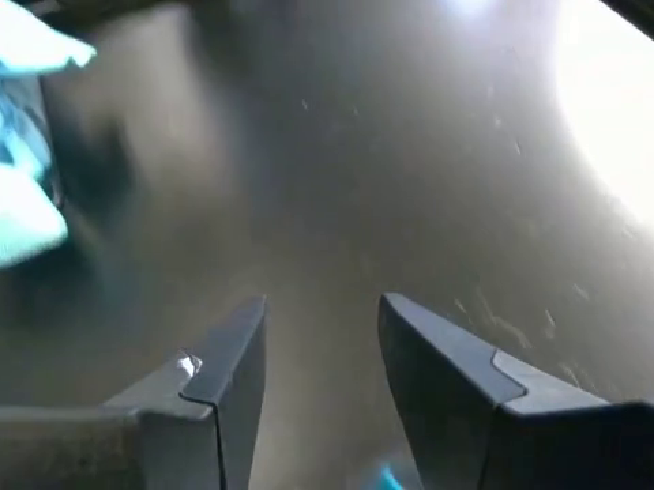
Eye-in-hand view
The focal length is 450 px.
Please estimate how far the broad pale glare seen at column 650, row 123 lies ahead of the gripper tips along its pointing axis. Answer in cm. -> 25.0 cm
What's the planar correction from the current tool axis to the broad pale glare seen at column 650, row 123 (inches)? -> right 10.3 in / up 1.0 in
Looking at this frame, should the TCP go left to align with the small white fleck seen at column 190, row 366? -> yes
